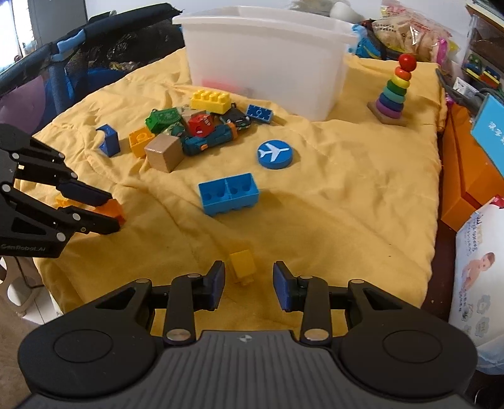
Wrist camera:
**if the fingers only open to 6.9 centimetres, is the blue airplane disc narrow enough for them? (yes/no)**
Yes

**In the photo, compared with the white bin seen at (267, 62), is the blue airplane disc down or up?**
Down

